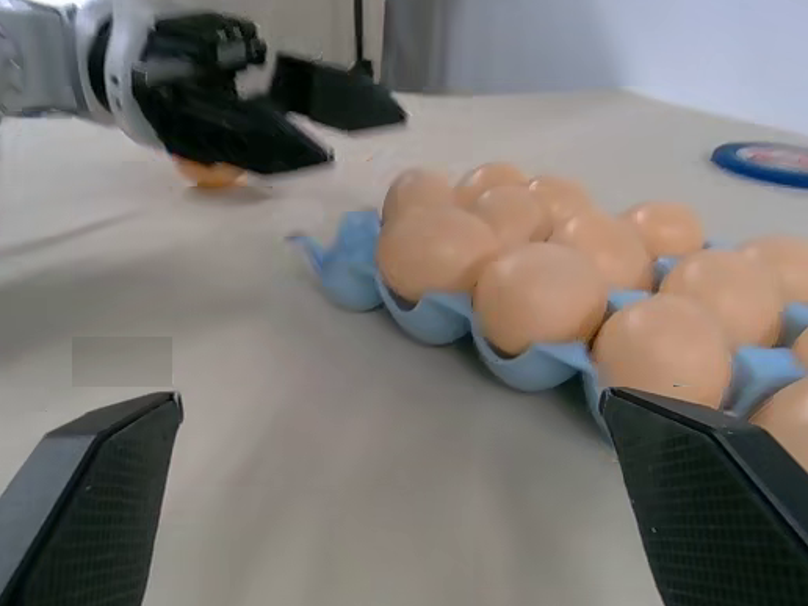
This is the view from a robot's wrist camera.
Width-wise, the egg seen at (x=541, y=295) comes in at 1.9 in.
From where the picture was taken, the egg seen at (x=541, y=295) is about 8.3 in away.
